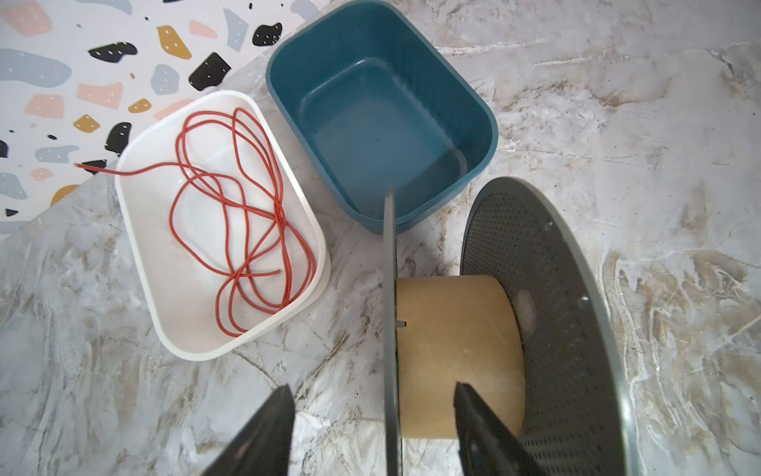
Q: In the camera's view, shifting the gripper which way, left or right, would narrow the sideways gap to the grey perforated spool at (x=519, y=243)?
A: right
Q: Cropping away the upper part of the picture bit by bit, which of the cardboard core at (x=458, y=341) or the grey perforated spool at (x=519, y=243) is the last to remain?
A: the cardboard core
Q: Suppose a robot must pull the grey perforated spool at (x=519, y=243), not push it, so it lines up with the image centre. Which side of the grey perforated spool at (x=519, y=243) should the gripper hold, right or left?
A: left
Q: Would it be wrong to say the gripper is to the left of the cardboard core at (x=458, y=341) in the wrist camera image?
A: no
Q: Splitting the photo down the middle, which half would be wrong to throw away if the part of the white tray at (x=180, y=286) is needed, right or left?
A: left
